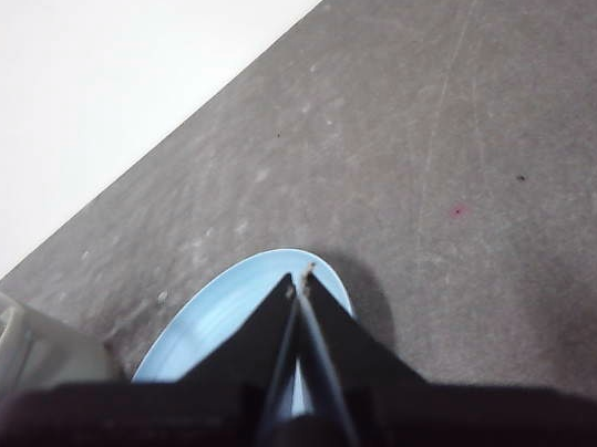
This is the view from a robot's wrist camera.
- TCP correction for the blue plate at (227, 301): 5.1 centimetres to the left, then 13.3 centimetres down
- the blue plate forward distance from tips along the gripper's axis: 19.2 centimetres
